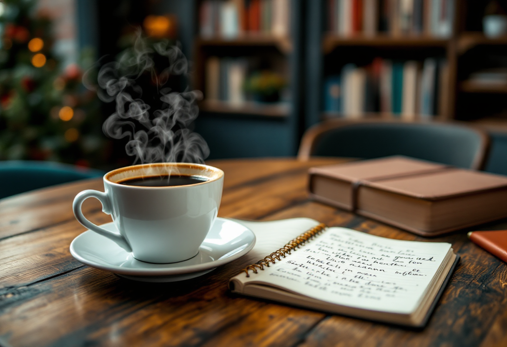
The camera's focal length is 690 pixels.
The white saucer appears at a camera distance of 0.540 m.
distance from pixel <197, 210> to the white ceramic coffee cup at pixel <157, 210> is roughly 0.033 m
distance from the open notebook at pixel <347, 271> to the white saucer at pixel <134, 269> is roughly 0.172 m
